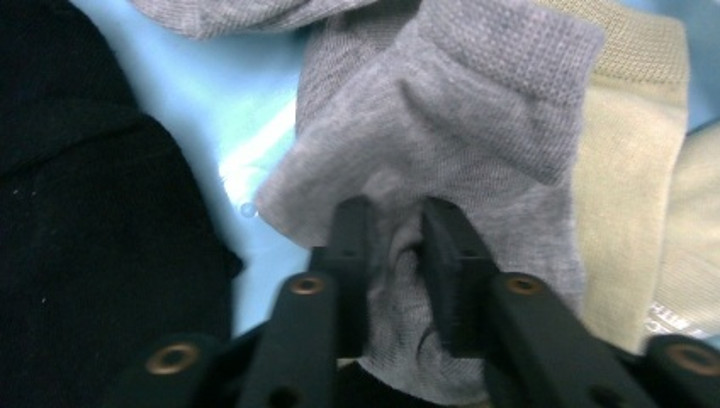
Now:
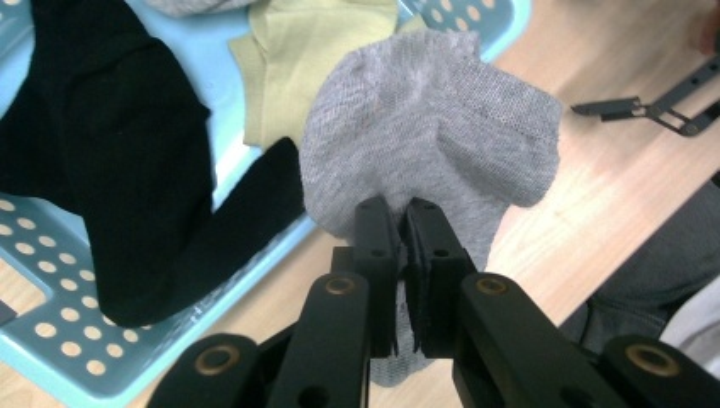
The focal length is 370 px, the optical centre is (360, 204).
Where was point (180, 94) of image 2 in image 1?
[183, 233]
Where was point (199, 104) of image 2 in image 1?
[221, 250]
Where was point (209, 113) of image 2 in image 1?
[242, 266]
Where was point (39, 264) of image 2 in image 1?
out of view
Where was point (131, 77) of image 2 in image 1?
[73, 199]
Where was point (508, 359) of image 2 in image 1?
on the gripper
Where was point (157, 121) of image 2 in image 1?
[126, 285]
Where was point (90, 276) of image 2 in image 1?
out of view
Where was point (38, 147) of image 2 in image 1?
out of view
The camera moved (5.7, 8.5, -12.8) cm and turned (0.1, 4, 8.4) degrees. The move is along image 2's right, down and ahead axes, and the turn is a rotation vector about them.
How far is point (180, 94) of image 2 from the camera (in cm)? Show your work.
Match in image 1: (183, 233)
Lens distortion: small
With the camera's turn undone = (183, 233) rotated by (-0.1, -4, -8.4) degrees = (157, 263)
Shift in y = 263 − 94 = 169 px
Pixels from centre = 263 − 204 = 59 px
Depth = (focal length × move down − pixels from centre × move ahead) ÷ shift = (370 × 8.5 − 59 × (-12.8)) ÷ 169 = (3145 − (-755.2)) ÷ 169 = 3900.2 ÷ 169 = 23.1 cm
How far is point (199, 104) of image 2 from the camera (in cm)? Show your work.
Match in image 1: (221, 250)
Lens distortion: small
With the camera's turn undone = (221, 250) rotated by (-0.1, -4, -8.4) degrees = (199, 274)
Shift in y = 274 − 104 = 170 px
Pixels from centre = 274 − 204 = 70 px
Depth = (focal length × move down − pixels from centre × move ahead) ÷ shift = (370 × 8.5 − 70 × (-12.8)) ÷ 170 = (3145 − (-896)) ÷ 170 = 4041 ÷ 170 = 23.8 cm
